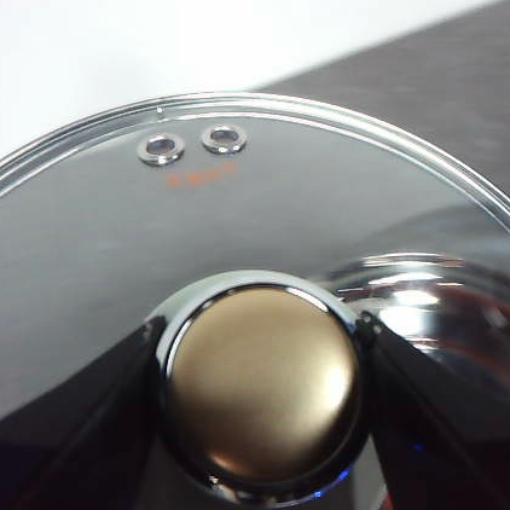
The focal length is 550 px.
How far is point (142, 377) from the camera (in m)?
0.106
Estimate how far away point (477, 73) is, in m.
0.790
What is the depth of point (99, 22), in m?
0.699
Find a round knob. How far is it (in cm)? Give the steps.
Pixel: (265, 383)
Edges: (262, 287), (262, 482)
Size in pixels = 482 − 287 = 195 px
Physical size ≈ 3.7 cm
Distance from the camera = focal length × physical size ÷ size in pixels = 550 × 3.7 ÷ 195 = 10.4 cm
